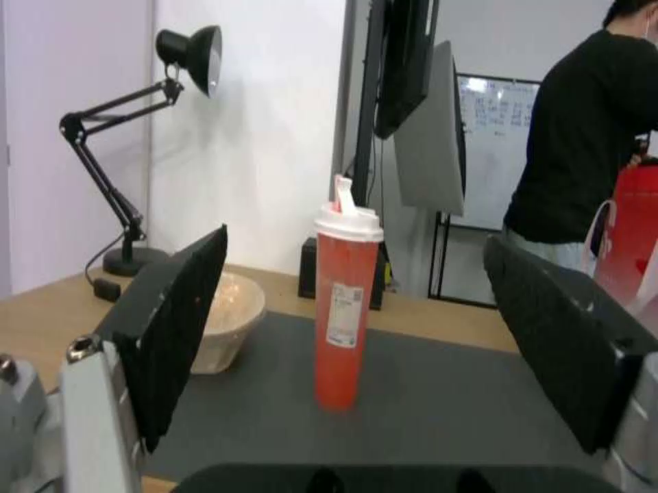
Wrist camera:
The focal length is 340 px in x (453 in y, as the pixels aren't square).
Check which of the cup @ (346, 309) and point (545, 239) is farther from the camera.
1) point (545, 239)
2) the cup @ (346, 309)
-> 1)
For point (546, 426) and point (650, 459), how much farther from the camera is the first?
1) 660 millimeters
2) 375 millimeters
3) 1163 millimeters
4) 213 millimeters
-> 2)
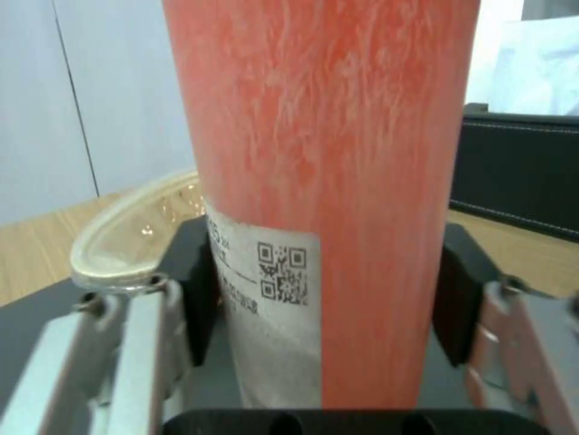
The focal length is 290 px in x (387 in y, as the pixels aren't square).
Check which of the cup @ (325, 150) and point (489, 197) is farther from the camera.
1) point (489, 197)
2) the cup @ (325, 150)
-> 1)
For point (482, 66) and point (357, 99), how much farther from the camera is the first?
1) 238 millimeters
2) 740 millimeters
3) 419 millimeters
-> 3)
